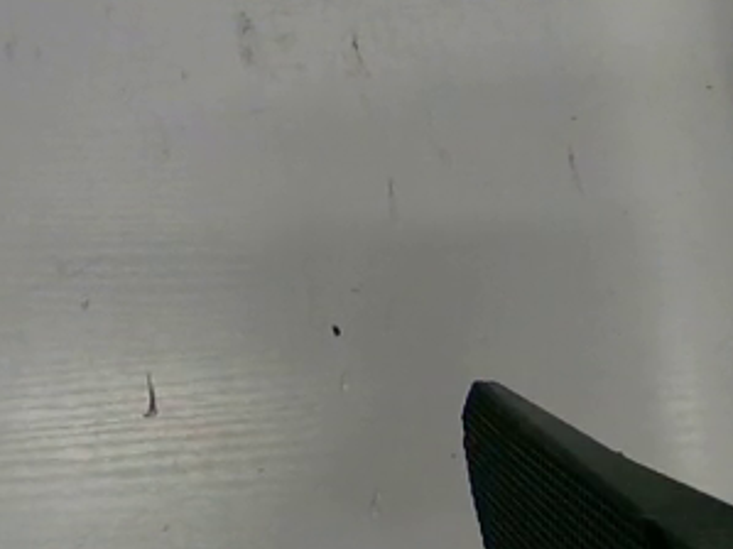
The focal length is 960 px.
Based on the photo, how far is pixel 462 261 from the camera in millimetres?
333

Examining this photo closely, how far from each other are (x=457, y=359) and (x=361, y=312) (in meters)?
0.035

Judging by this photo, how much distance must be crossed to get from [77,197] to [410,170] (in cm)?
11.6

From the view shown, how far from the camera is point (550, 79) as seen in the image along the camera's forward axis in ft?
1.160

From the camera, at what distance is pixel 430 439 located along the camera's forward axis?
0.316 metres

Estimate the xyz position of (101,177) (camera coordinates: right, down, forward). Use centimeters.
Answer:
(-9.2, -3.4, 32.6)

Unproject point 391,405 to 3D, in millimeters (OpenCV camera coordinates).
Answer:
(7, 43, 318)

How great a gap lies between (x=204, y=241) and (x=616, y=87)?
0.156m

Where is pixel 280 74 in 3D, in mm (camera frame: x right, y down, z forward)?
(-31, -71, 343)

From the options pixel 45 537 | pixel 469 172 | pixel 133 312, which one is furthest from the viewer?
pixel 469 172

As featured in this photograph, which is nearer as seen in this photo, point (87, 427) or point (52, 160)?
point (87, 427)

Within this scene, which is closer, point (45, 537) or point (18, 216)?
point (45, 537)

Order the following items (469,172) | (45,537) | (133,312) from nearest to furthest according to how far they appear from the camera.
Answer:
(45,537) < (133,312) < (469,172)

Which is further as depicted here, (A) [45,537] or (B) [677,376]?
(B) [677,376]

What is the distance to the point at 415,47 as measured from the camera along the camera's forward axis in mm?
351

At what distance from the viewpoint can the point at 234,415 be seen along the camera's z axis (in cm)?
31.1

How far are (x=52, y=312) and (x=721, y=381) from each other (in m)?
0.222

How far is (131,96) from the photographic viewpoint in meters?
0.335

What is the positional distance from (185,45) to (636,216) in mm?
168

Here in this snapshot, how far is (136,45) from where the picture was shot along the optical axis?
1.115ft

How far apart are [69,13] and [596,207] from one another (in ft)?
0.654

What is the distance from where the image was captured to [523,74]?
1.158 feet

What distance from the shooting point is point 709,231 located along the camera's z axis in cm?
34.5
